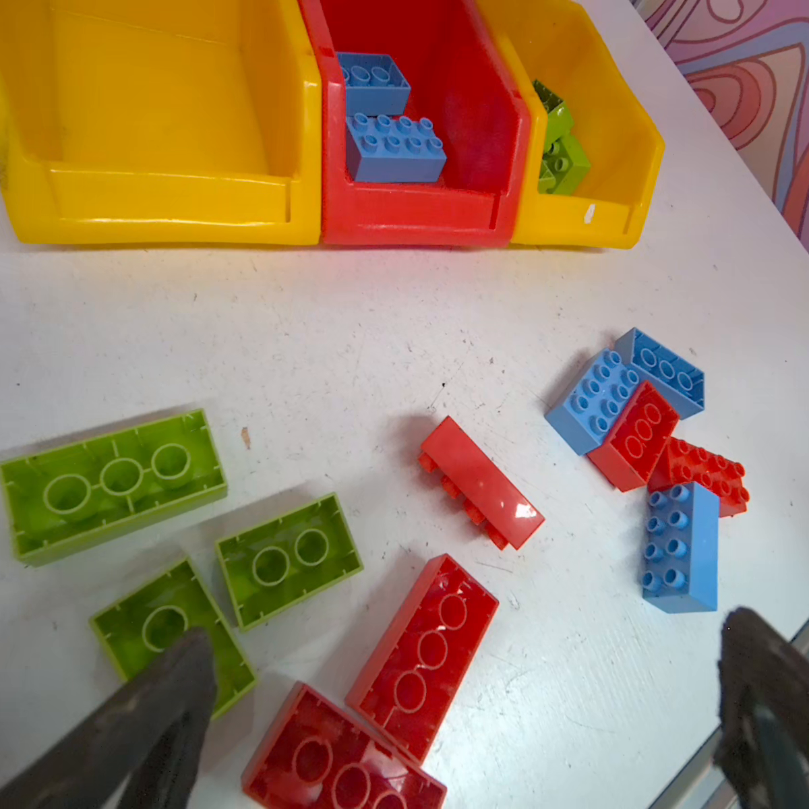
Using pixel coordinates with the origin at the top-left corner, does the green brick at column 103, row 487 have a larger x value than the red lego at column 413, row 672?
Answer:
no
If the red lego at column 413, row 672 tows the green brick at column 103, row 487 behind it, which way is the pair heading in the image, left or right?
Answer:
right
